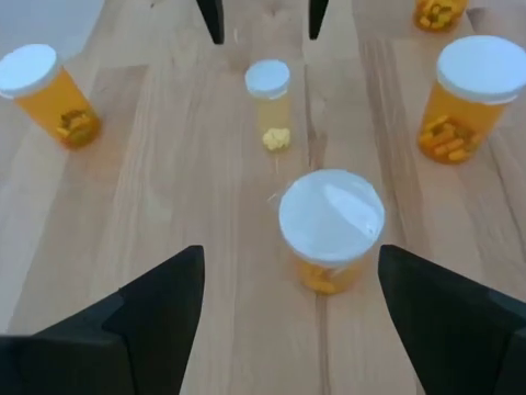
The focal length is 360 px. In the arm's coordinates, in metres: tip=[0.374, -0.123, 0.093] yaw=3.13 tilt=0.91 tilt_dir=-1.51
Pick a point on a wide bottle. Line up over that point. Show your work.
Wide bottle: pixel (331, 224)
Going straight down, the gripper lands at: (297, 332)
Offset right in the picture ≈ 0.017 m
Offset up in the picture ≈ 0.029 m
Picture right, in the arm's axes = (cos(yaw), sin(yaw)) = (cos(3.13), sin(3.13)) = (-1.000, 0.012)
Picture up, in the arm's axes = (-sin(yaw), cos(yaw)) = (-0.012, -1.000)
Move = offset right * picture right + offset up * picture up = 0.017 * (-1.000, 0.012) + 0.029 * (-0.012, -1.000) = (-0.017, -0.029) m
New position = tip + move = (0.374, -0.123) + (-0.017, -0.029) = (0.357, -0.152) m
Distance to move = sqrt((-0.017)^2 + (-0.029)^2) = 0.034 m
Lined up to begin with (within 0.02 m)? 0.034 >= 0.02, so no
